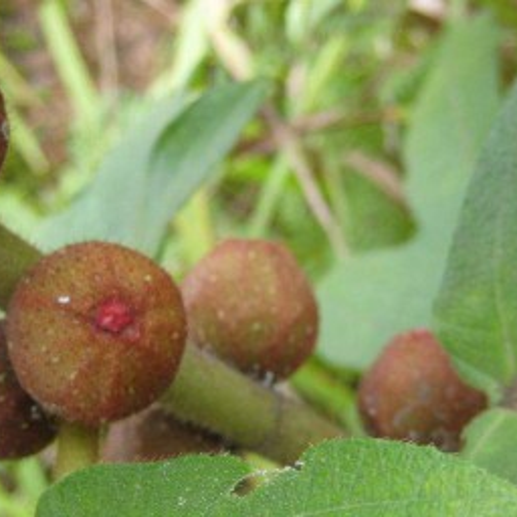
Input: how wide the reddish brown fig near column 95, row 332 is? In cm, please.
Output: 1.8cm.
